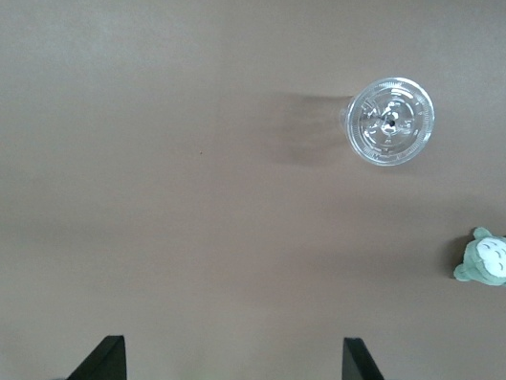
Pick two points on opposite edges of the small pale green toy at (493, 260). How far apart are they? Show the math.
Actual span ≈ 7.6 cm
Edge pixels: (488, 285), (498, 237)
Span in pixels = √((498 - 488)² + (285 - 237)²) = 49 px
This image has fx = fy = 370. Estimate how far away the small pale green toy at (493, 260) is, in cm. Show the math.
Distance = focal length × actual span / span in pixels = 370 × 7.6 / 49 = 57.4 cm
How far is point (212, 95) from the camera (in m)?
0.545
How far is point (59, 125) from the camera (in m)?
0.556
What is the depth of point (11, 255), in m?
0.618
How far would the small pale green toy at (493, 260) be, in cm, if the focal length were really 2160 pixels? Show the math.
Distance = focal length × actual span / span in pixels = 2160 × 7.6 / 49 = 335.0 cm
